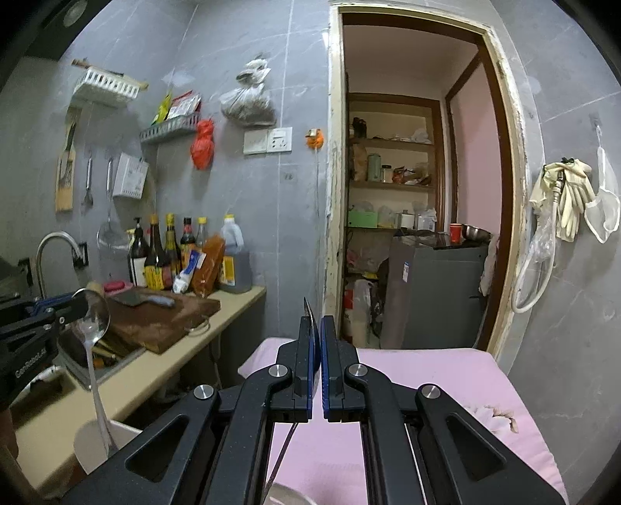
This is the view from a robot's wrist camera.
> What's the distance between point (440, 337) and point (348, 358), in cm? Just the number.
129.0
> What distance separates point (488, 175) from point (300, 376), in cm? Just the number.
152.3
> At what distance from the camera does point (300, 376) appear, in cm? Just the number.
7.4
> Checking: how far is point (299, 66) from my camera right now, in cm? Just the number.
63.9
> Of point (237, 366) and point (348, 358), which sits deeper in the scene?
point (237, 366)
